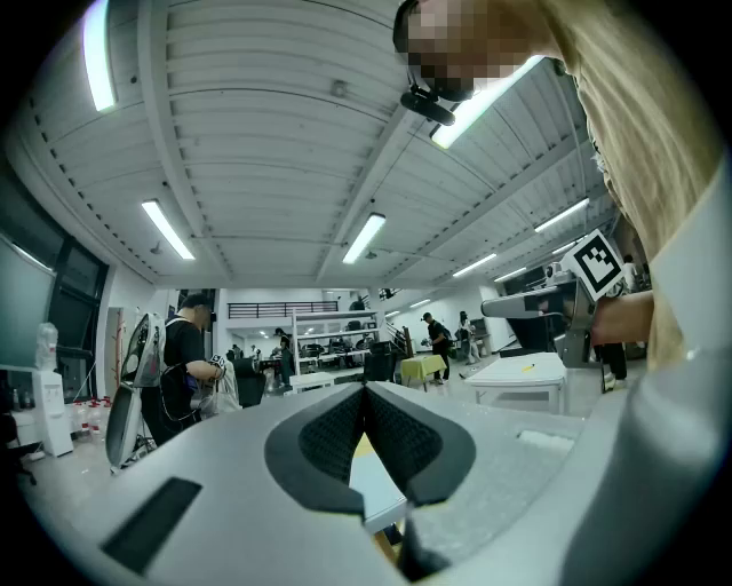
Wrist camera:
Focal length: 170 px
Q: Farther one, pixel column 461, row 381 or pixel column 223, row 163?
A: Pixel column 461, row 381, it's more distant.
Q: Which sits further from the lens, pixel column 485, row 163 or pixel column 508, row 398?
A: Pixel column 485, row 163, by depth.
Q: Straight-line distance, pixel column 501, row 175 to pixel column 461, row 381?
A: Around 3.57 m, point to point.
